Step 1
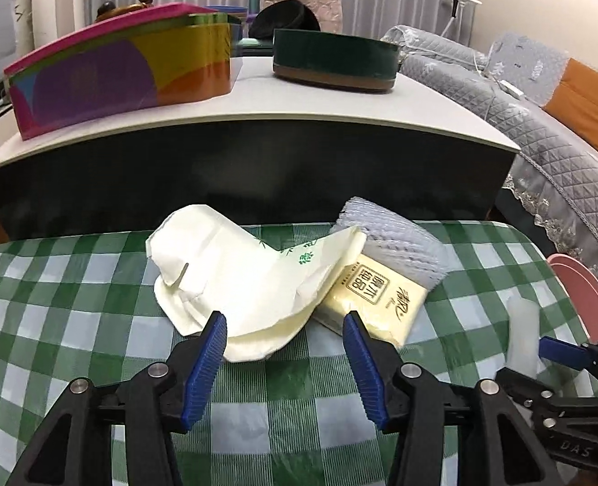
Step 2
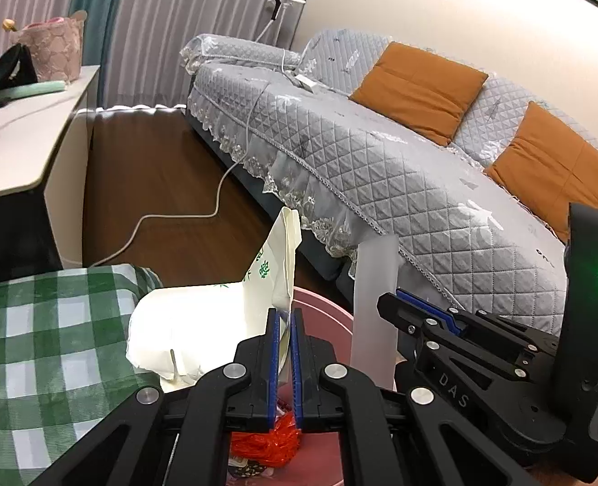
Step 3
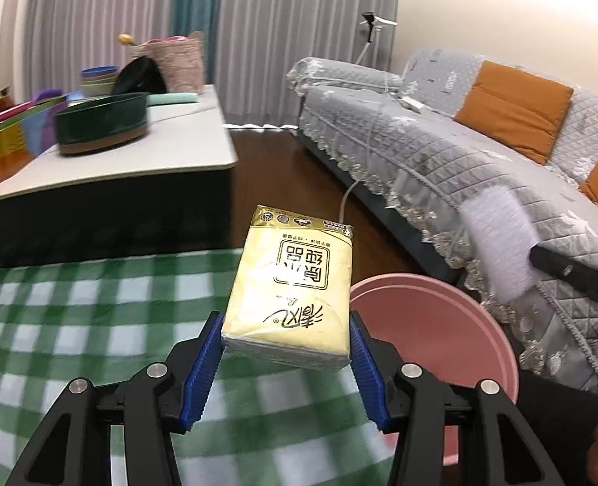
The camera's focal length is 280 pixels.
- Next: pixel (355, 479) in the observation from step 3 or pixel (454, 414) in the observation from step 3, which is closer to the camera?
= pixel (454, 414) in the observation from step 3
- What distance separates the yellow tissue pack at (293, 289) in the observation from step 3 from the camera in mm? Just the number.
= 118
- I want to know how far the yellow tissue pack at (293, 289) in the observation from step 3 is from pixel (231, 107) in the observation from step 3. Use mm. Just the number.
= 2110
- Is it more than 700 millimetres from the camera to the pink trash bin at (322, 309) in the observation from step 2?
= No.
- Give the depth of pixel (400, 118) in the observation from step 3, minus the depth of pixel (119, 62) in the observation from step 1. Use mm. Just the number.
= 611
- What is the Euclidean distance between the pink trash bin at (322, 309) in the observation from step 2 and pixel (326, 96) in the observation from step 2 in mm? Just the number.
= 912
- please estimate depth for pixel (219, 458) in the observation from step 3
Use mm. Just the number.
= 130
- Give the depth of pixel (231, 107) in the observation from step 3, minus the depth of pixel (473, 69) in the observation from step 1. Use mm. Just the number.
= 648
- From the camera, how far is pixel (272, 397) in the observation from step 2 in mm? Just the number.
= 68
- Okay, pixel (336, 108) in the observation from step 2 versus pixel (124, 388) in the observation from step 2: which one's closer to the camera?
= pixel (124, 388) in the observation from step 2
